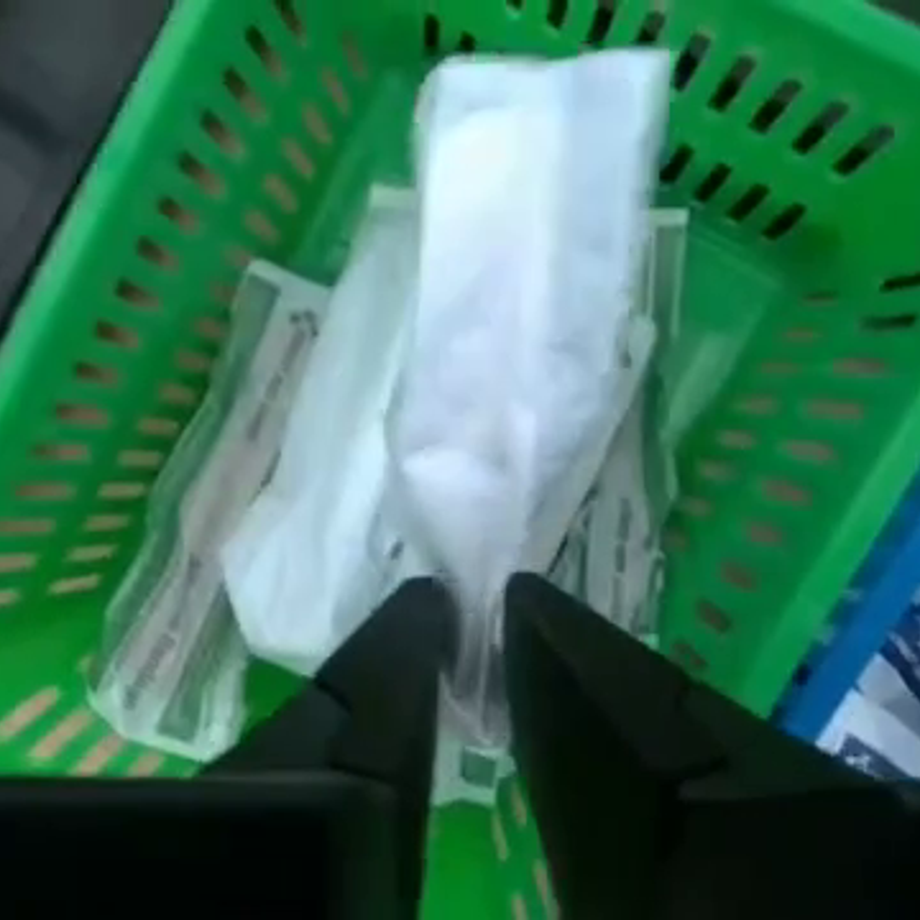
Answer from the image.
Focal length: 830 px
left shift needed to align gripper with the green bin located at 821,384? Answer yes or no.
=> No
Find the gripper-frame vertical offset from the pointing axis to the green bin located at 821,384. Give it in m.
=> Go 0.02m up.
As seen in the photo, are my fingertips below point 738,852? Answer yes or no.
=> No.
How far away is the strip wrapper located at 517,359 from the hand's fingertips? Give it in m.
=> Around 0.03m, I'd say.
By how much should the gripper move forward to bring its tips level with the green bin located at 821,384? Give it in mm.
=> It's 28mm.
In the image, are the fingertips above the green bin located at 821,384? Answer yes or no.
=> No.
